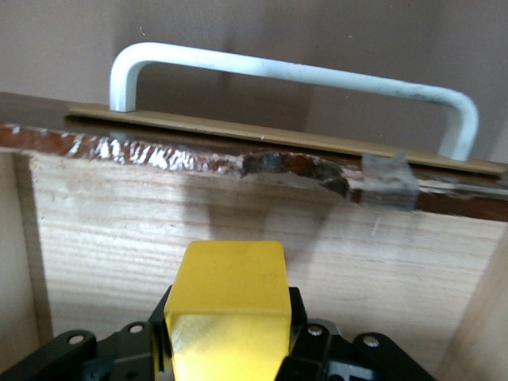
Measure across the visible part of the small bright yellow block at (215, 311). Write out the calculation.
Physical size: about 4.8 cm
Endpoints: (164, 311), (290, 311)
Size in the image = 290 - 164 = 126 px
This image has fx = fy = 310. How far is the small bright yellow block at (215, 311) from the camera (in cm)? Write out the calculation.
Distance = focal length * physical size / size in the image = 310 * 4.8 / 126 = 11.8 cm
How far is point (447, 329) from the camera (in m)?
0.229
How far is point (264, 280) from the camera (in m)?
0.132
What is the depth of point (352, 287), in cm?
21.4
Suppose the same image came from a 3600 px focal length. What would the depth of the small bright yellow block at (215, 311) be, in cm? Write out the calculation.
Distance = focal length * physical size / size in the image = 3600 * 4.8 / 126 = 137.1 cm
